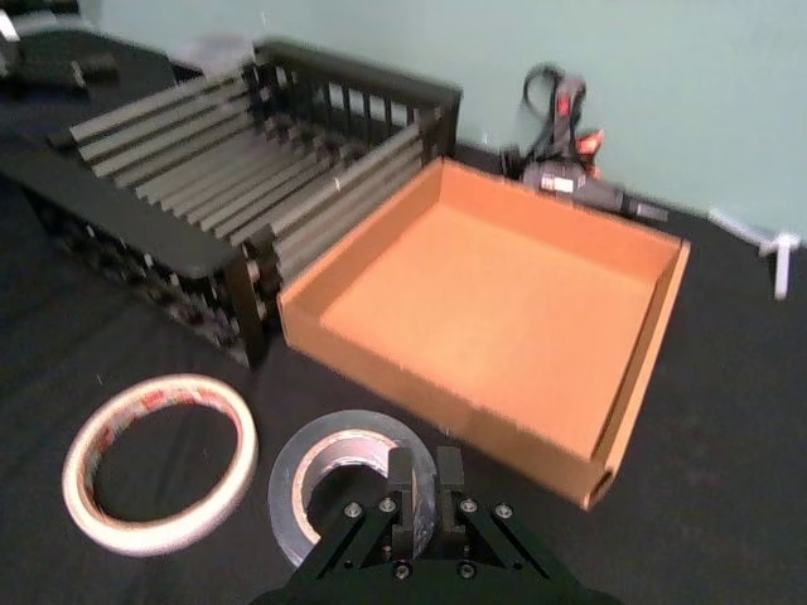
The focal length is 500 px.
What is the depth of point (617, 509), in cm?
24.8
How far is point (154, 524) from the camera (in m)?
0.235
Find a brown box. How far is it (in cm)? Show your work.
Pixel: (497, 308)
Edges: (361, 224), (647, 381)
Size in the image = √((647 - 361)² + (381 - 224)²) = 326 px
Real size ≈ 20.3 cm
Depth = focal length · real size / size in the image = 500 · 20.3 / 326 = 31.1 cm
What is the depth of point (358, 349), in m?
0.274
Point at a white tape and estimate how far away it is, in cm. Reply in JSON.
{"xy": [167, 535], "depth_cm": 22.2}
